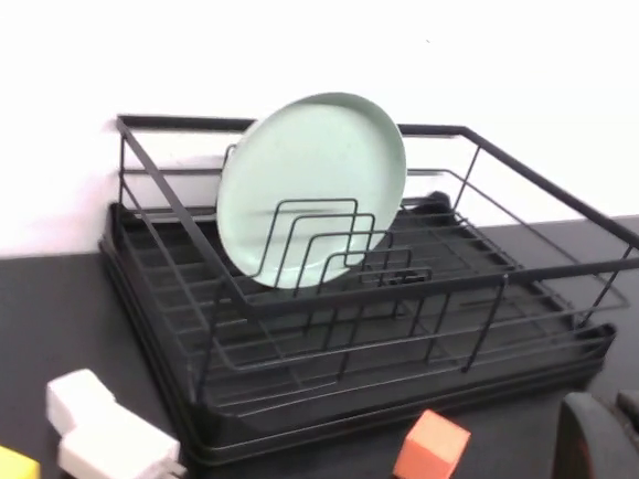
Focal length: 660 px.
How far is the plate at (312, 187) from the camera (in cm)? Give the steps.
Real size ≈ 18.4 cm
Edges: (311, 96), (311, 285)
Size in pixels = 285 - 96 = 189 px
Depth = focal length * real size / size in pixels = 660 * 18.4 / 189 = 64.3 cm
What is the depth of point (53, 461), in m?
0.438
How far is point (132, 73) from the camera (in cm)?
59.9
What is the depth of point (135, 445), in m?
0.436
